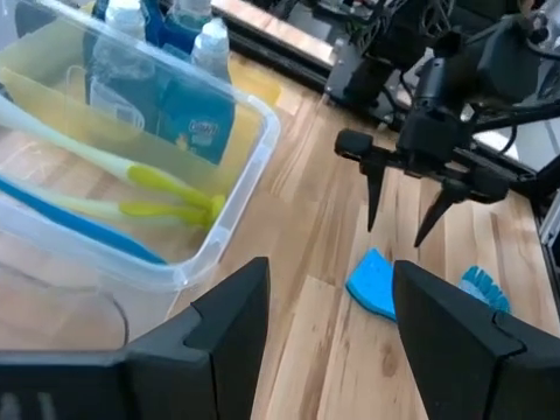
The range from the camera to the spot at <196, 331> is 6 centimetres.
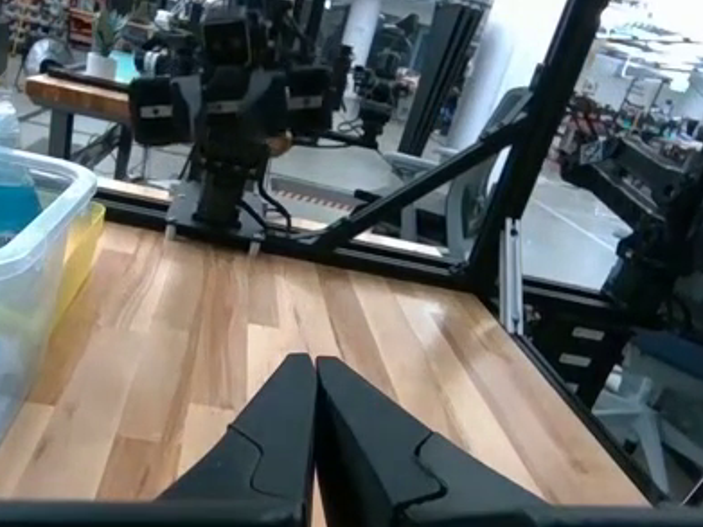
The range from the camera to the spot at <615, 400> is 231 centimetres.
